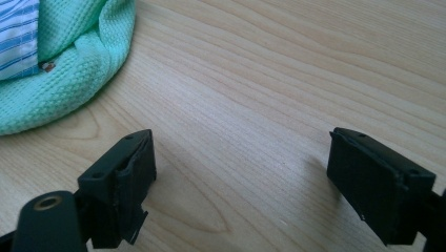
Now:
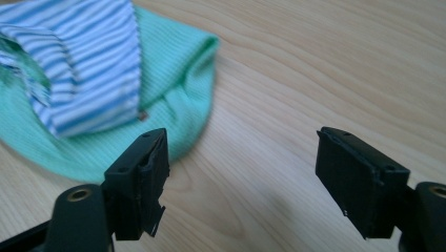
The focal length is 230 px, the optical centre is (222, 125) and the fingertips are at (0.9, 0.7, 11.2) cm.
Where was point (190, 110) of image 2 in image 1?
[102, 56]
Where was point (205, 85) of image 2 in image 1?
[121, 29]
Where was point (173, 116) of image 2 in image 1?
[81, 62]
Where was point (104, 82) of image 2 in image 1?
out of view
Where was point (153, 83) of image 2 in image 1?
[59, 29]
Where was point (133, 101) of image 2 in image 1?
[29, 46]
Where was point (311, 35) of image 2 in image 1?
out of view
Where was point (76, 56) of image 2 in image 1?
out of view
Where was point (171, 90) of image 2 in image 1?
[82, 37]
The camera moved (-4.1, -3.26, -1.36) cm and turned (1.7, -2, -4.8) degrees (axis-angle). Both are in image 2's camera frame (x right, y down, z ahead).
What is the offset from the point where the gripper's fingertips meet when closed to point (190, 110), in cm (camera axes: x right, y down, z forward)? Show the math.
In image 1: (102, 56)
Lens distortion: small
With the camera's turn undone = (102, 56) rotated by (-1.7, 2, 4.8) degrees = (119, 55)
Shift in x = 119 - 190 = -71 px
Pixels from centre = 119 - 222 = -103 px
Depth = (focal length × move right - pixels from centre × move ahead) / shift = (230 × (-4.1) - (-103) × (-1.36)) / (-71) = (-943 - 140.08) / (-71) = -1083.08 / (-71) = 15.3 cm
Right of the camera = (x - centre x) × depth / focal length = (190 - 222) × 15.3 / 230 = -2.1 cm
Down from the camera = (y - centre y) × depth / focal length = (110 - 125) × 15.3 / 230 = -1.0 cm
Offset = (right, down, depth) - fingertips = (-2.1, -1.0, 15.3) - (0.9, 0.7, 11.2) = (-3.0, -1.7, 4.1) cm
Between the fingers? no
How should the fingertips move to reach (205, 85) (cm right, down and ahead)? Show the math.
In image 1: (121, 29)
Lens distortion: small
With the camera's turn undone = (121, 29) rotated by (-1.7, 2, 4.8) degrees = (139, 31)
Shift in x = 139 - 205 = -66 px
Pixels from centre = 139 - 222 = -83 px
Depth = (focal length × move right - pixels from centre × move ahead) / shift = (230 × (-4.1) - (-83) × (-1.36)) / (-66) = (-943 - 112.88) / (-66) = -1055.88 / (-66) = 16.0 cm
Right of the camera = (x - centre x) × depth / focal length = (205 - 222) × 16.0 / 230 = -1.2 cm
Down from the camera = (y - centre y) × depth / focal length = (85 - 125) × 16.0 / 230 = -2.8 cm
Offset = (right, down, depth) - fingertips = (-1.2, -2.8, 16.0) - (0.9, 0.7, 11.2) = (-2.1, -3.5, 4.8) cm
Between the fingers? no
